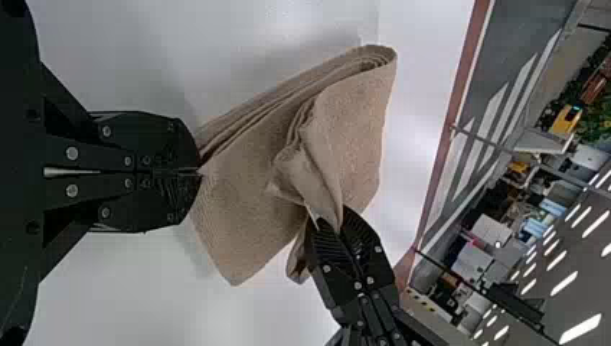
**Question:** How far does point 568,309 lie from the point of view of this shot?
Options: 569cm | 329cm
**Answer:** 569cm

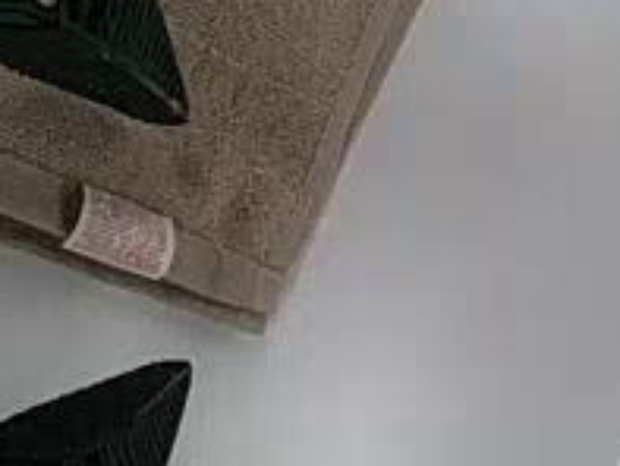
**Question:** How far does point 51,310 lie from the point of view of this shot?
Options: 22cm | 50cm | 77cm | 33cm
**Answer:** 22cm

